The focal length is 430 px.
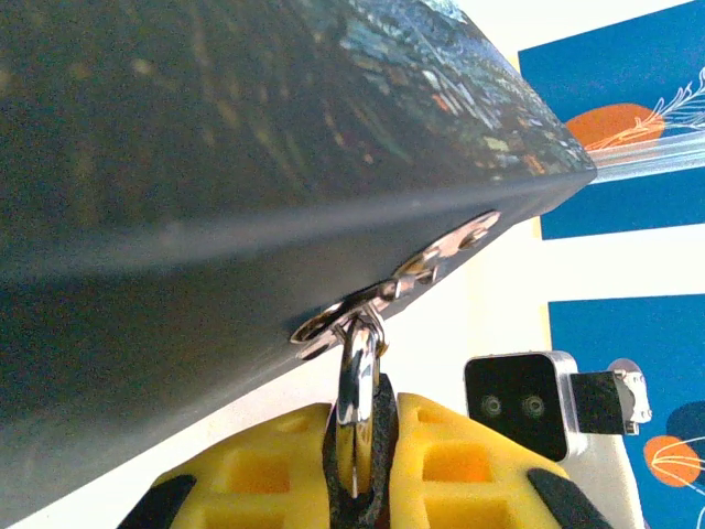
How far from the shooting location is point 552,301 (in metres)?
0.70

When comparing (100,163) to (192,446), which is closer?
(100,163)

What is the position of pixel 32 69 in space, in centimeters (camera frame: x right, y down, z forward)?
(-2.9, -1.8, 3.9)

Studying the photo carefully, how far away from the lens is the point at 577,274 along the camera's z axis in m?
0.70

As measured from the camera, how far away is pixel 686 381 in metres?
0.59

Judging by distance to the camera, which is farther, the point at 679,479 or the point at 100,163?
the point at 679,479

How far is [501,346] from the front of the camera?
711 millimetres

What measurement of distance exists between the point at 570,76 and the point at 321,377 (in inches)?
21.96

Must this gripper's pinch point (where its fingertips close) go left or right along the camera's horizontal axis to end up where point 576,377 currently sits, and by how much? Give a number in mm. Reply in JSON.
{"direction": "right", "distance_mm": 88}

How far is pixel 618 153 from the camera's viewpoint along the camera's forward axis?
0.72 m

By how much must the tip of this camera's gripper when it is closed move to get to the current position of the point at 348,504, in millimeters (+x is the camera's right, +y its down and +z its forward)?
(-2, 3, -26)

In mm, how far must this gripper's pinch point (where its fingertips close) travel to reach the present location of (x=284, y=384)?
162

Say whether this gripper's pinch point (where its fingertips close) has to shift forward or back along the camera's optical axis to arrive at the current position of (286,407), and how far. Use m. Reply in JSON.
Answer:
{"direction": "forward", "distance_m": 0.151}

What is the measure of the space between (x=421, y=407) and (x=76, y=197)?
0.229 feet

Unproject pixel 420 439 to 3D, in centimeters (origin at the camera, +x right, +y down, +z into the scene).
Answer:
(1.1, 3.0, 7.3)

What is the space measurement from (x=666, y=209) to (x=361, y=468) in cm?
80.2

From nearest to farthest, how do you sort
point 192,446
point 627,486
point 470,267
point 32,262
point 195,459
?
point 32,262 < point 195,459 < point 627,486 < point 192,446 < point 470,267

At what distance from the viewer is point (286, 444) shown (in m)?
0.07

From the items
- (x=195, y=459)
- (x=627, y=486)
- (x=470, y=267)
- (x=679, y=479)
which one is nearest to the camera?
(x=195, y=459)

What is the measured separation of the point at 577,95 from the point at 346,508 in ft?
2.31

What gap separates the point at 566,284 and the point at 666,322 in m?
0.14

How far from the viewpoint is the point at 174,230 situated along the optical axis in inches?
1.62

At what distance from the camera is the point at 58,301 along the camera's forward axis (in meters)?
0.04

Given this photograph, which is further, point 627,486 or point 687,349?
point 687,349

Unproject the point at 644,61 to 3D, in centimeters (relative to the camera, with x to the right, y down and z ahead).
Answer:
(38.2, -26.5, 56.2)

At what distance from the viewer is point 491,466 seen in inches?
2.55

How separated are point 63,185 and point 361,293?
0.168ft
